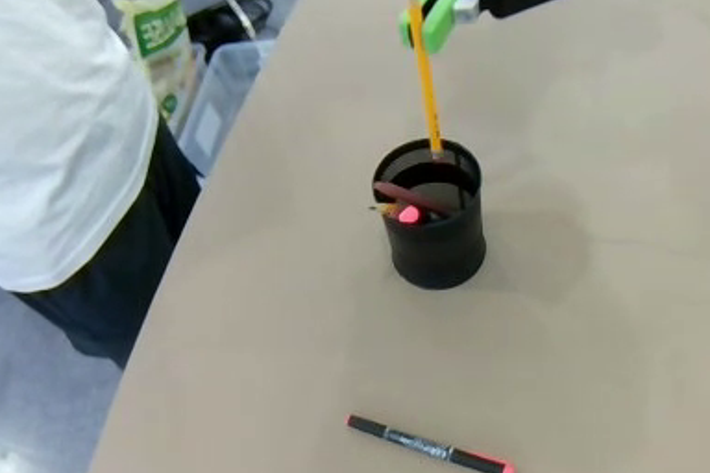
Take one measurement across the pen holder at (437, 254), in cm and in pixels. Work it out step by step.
Physical span ≈ 12.4 cm
Edge pixels: (418, 140), (453, 286)
Span in pixels = √((453 − 418)² + (286 − 140)²) = 150 px
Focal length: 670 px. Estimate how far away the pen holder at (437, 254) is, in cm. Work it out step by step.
Depth = focal length × physical span ÷ span in pixels = 670 × 12.4 ÷ 150 = 55.4 cm
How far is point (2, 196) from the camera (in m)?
0.63
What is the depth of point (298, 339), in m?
0.57
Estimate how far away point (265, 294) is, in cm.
59.2
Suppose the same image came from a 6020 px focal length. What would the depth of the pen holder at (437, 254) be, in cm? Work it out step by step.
Depth = focal length × physical span ÷ span in pixels = 6020 × 12.4 ÷ 150 = 497.7 cm
